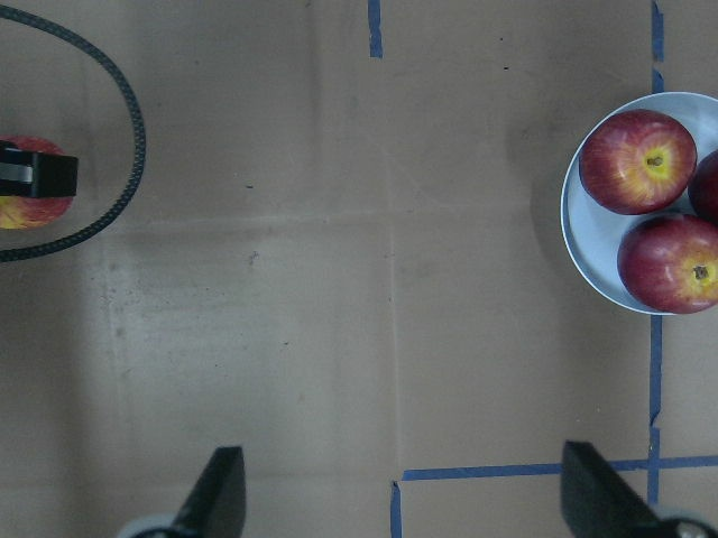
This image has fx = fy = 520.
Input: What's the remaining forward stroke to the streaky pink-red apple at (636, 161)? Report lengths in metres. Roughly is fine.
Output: 0.23 metres.
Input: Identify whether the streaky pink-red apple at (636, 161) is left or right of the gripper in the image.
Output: Right.
